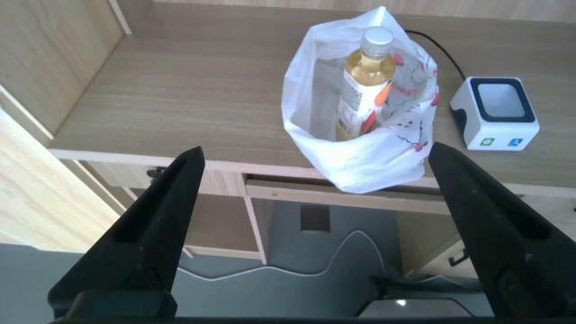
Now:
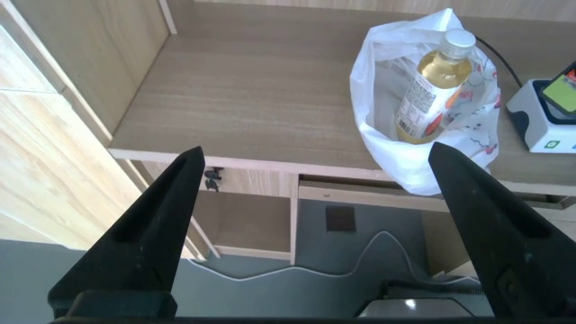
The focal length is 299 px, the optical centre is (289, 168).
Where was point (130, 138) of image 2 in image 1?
[73, 138]
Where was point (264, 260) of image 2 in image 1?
[236, 260]
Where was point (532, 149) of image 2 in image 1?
[469, 147]
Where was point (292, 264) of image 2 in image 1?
[265, 263]
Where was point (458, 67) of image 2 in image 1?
[382, 64]
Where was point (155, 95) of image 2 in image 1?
[101, 96]
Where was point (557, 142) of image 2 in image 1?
[492, 139]
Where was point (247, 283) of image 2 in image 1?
[218, 282]
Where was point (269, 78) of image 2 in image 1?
[217, 78]
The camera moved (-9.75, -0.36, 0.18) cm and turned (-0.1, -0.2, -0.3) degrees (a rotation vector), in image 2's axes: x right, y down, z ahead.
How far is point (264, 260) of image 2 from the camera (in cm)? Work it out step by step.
Match in image 1: (236, 260)
Lens distortion: small
Without the rotation = (236, 260) rotated by (0.1, 0.2, 0.3) degrees = (237, 259)
Shift in x = 237 - 264 = -27 px
Pixels from centre = 237 - 289 = -52 px
Depth = (focal length * move right - pixels from centre * move ahead) / shift = (299 * (-9.75) - (-52) * 0.18) / (-27) = (-2915.25 - (-9.36)) / (-27) = -2905.89 / (-27) = 107.6 cm
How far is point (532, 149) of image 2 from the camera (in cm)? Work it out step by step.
Match in image 1: (469, 147)
Lens distortion: small
Without the rotation = (469, 147) rotated by (0.1, 0.2, 0.3) degrees = (471, 147)
Shift in x = 471 - 532 = -61 px
Pixels from centre = 471 - 289 = 182 px
Depth = (focal length * move right - pixels from centre * move ahead) / shift = (299 * (-9.75) - 182 * 0.18) / (-61) = (-2915.25 - 32.76) / (-61) = -2948.01 / (-61) = 48.3 cm
